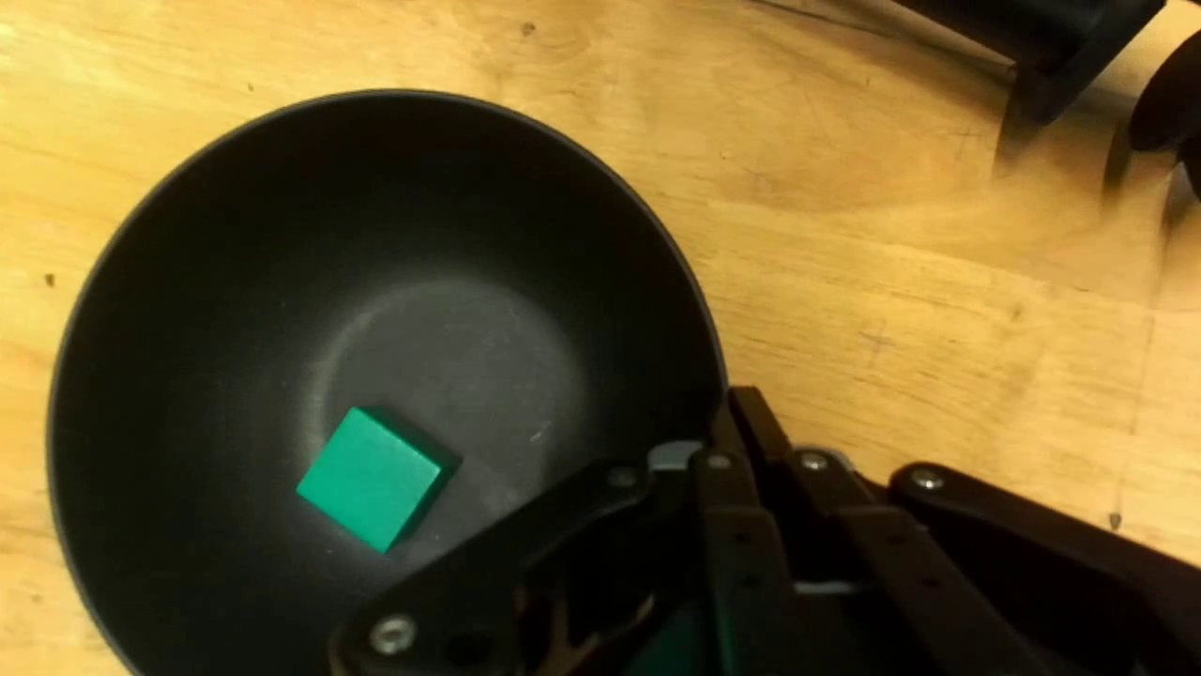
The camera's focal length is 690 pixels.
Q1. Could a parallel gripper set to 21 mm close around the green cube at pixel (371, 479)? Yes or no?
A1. no

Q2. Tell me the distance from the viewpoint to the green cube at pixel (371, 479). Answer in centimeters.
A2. 20.6 cm

